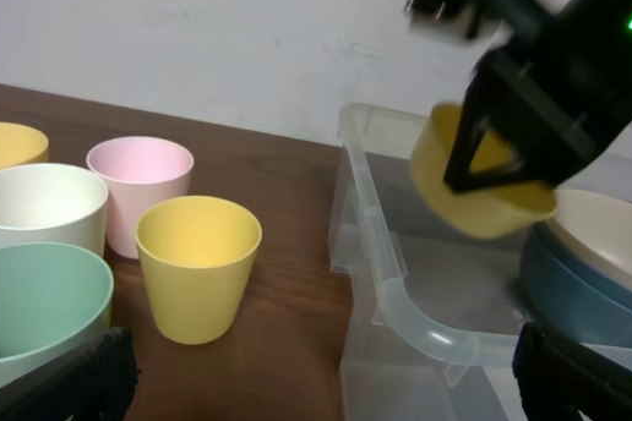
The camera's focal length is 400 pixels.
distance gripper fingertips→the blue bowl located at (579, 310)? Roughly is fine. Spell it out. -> Three hundred ten millimetres
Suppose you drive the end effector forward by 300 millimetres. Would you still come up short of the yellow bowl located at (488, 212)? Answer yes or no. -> No
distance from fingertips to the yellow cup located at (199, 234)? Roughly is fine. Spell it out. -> Two hundred fifteen millimetres
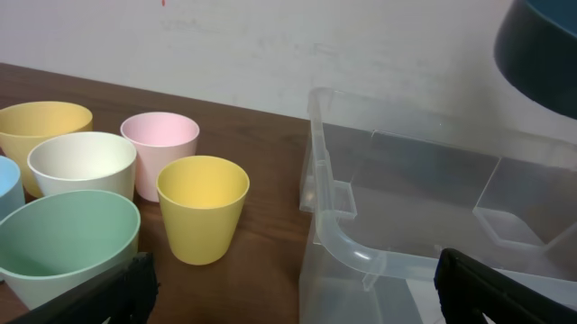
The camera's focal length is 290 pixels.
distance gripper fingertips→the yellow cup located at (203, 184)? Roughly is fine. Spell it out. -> Two hundred sixteen millimetres
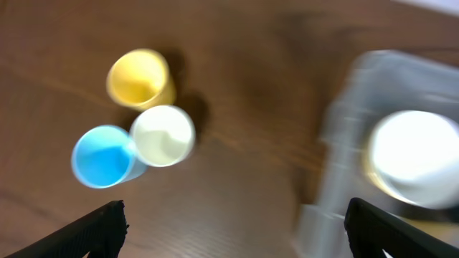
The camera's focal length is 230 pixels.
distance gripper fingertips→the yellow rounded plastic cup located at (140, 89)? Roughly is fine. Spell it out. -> Three hundred thirty-five millimetres
